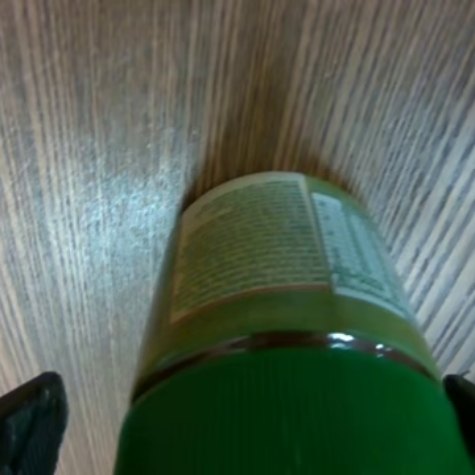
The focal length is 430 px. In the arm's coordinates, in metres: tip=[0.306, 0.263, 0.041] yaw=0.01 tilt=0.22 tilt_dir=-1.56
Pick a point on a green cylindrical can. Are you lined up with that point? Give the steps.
Green cylindrical can: at (289, 384)
Where the gripper would land: (252, 244)
Gap right in the picture ≈ 0.005 m
Gap up in the picture ≈ 0.030 m (as if seen from straight overhead; perspective puts the point's pixel below the landing spot)
Picture right, in the arm's axes = (cos(yaw), sin(yaw)) = (cos(0.01), sin(0.01)) = (1.000, 0.010)
Picture up, in the arm's axes = (-sin(yaw), cos(yaw)) = (-0.010, 1.000)
Move = gap right * picture right + gap up * picture up = 0.005 * (1.000, 0.010) + 0.030 * (-0.010, 1.000) = (0.005, 0.030) m
New position = tip + move = (0.306, 0.263) + (0.005, 0.030) = (0.311, 0.293) m
Distance to move = sqrt(0.005^2 + 0.030^2) = 0.030 m
Lined up (within 0.02 m)? 0.030 >= 0.02, so no
